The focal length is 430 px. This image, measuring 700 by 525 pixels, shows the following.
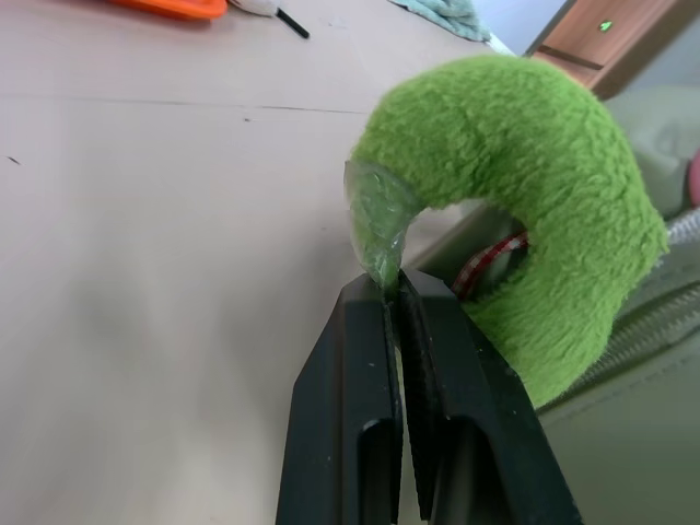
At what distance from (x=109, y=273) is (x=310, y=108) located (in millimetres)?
192

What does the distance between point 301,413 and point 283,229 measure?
6.28 inches

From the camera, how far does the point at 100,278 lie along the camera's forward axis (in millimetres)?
153

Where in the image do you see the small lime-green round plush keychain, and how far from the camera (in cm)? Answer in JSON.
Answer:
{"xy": [525, 196], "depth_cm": 7.7}

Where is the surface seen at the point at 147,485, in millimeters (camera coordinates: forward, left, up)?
(122, 60, -65)

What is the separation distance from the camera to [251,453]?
143 millimetres

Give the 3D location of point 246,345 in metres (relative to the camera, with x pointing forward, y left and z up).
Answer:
(0.166, 0.041, -0.032)

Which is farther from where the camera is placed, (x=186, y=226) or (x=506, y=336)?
(x=186, y=226)

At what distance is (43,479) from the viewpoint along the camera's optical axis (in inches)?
4.37

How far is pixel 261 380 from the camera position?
0.526 feet

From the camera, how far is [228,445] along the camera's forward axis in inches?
5.53

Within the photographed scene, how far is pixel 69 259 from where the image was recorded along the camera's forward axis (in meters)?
0.15

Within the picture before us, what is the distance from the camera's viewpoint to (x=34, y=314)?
134mm

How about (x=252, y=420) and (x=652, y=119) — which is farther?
(x=252, y=420)

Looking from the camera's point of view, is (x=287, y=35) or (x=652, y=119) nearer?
(x=652, y=119)

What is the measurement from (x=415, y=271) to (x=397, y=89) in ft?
0.12

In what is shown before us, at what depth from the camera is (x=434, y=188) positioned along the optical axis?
0.257 ft

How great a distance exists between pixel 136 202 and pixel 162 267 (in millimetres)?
34
